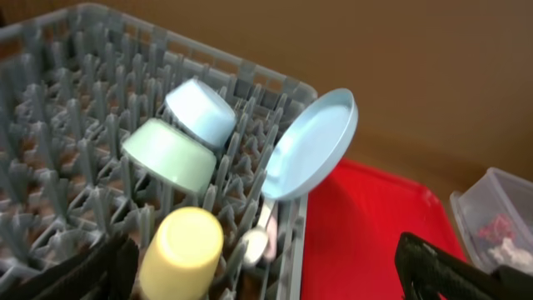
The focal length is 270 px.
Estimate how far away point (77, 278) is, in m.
0.067
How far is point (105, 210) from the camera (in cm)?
28.8
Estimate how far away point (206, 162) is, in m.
0.320
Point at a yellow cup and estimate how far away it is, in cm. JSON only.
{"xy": [180, 262], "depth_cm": 21.3}
